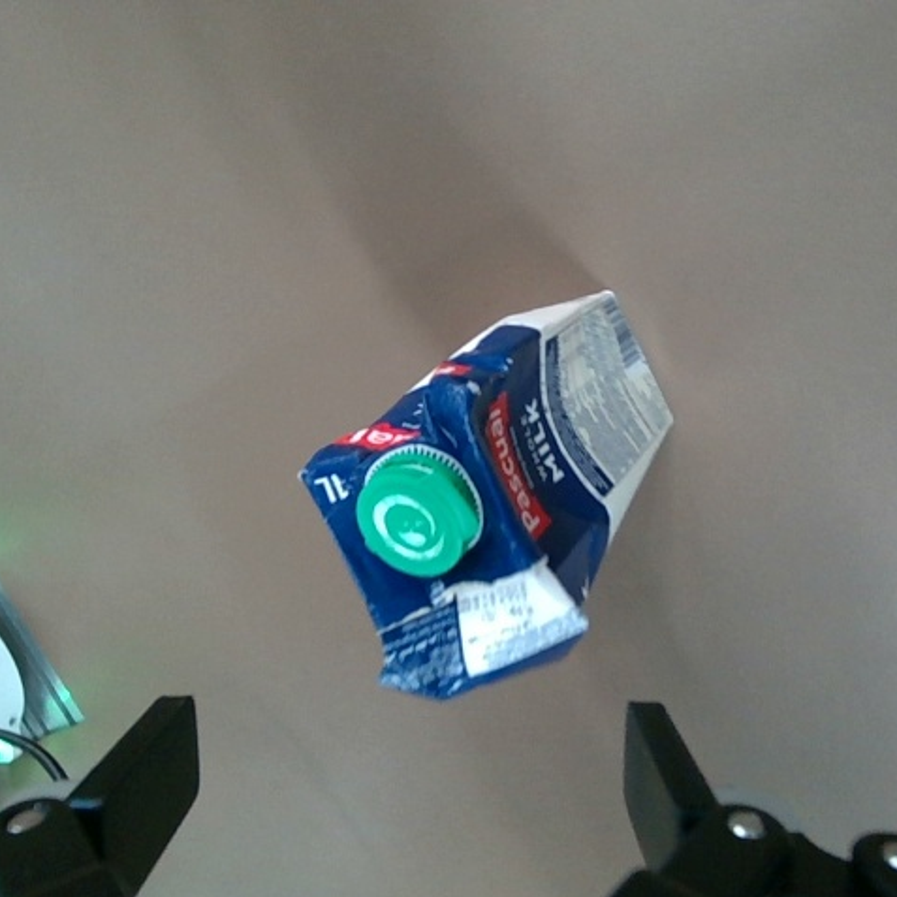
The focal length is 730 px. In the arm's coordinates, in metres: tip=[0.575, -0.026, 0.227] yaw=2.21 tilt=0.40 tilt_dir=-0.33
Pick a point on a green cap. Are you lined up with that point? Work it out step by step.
Green cap: at (418, 512)
Going straight down, the gripper lands at: (460, 649)
Error right in the image ≈ -0.009 m
Error up in the image ≈ 0.038 m
Image right, in the arm's axes = (cos(yaw), sin(yaw)) = (cos(2.21), sin(2.21)) = (-0.597, 0.803)
Image up, in the arm's axes = (-sin(yaw), cos(yaw)) = (-0.803, -0.597)
Move = error right · image right + error up · image up = -0.009 · (-0.597, 0.803) + 0.038 · (-0.803, -0.597) = (-0.025, -0.030) m
New position = tip + move = (0.575, -0.026) + (-0.025, -0.030) = (0.550, -0.056) m
Length of the move = √((-0.025)² + (-0.030)²) = 0.039 m
Lined up (within 0.02 m)? 0.039 ≥ 0.02, so no
